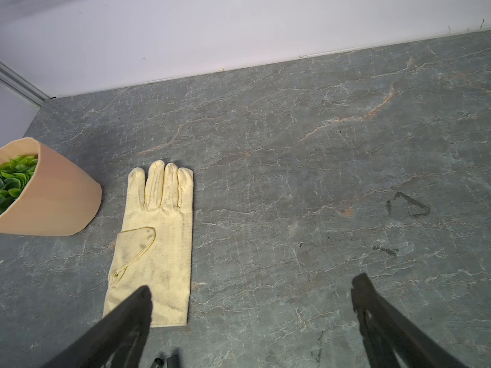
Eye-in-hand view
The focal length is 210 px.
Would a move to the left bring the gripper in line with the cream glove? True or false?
true
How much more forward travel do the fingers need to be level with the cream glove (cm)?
approximately 19.7 centimetres
